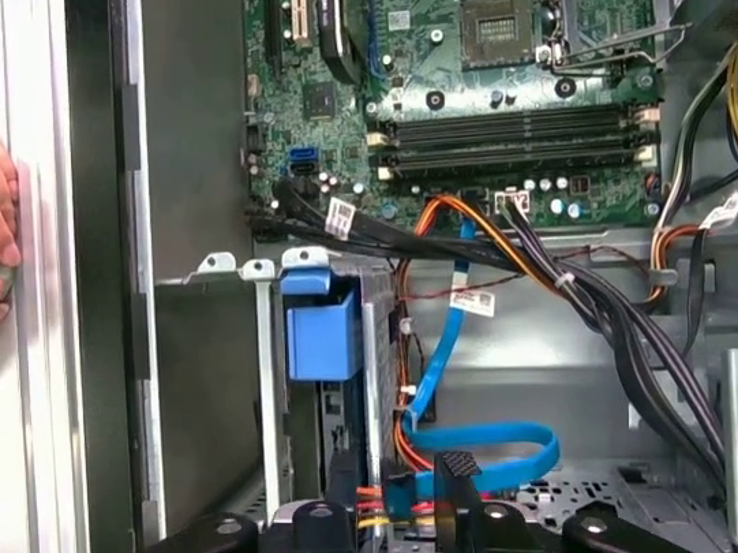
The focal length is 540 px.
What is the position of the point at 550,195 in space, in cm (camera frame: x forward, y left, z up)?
(31.3, -10.5, 4.7)

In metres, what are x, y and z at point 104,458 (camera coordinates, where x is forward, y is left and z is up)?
(0.194, 0.095, -0.065)

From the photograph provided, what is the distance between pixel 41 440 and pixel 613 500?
0.392 meters

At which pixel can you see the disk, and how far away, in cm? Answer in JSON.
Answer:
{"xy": [326, 337], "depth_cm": 19.6}

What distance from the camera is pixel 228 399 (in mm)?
306

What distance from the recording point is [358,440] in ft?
0.681

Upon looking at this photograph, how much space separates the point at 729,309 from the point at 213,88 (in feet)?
0.925

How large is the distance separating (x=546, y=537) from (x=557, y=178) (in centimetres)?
23.6

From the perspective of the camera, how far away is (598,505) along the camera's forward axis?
0.292 m

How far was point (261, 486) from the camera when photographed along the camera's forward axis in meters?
0.290

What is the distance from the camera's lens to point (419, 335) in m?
0.348

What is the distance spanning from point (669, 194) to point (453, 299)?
13.9cm

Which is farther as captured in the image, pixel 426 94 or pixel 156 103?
pixel 426 94

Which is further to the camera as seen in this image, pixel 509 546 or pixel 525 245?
pixel 525 245

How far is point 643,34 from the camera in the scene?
0.289 meters

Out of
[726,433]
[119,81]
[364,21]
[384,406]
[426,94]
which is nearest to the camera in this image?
[726,433]

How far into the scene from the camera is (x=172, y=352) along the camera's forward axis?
24.9 cm

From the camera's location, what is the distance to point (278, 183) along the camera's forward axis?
300 millimetres
